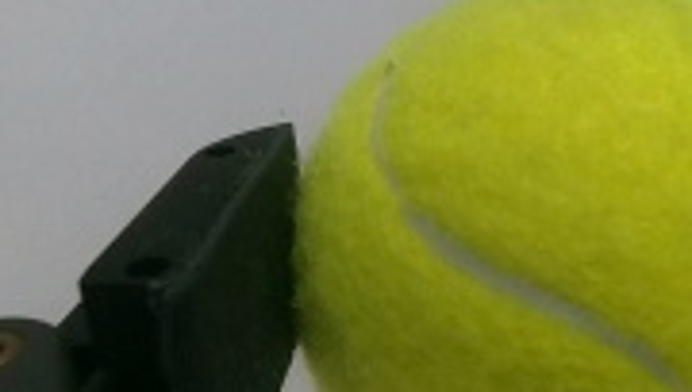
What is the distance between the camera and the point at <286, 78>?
23.2 cm
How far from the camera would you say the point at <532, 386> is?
6.4 cm
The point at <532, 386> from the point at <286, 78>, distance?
17.7 cm
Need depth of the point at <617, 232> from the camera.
6.0 cm
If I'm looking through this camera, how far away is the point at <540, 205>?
6.2 cm
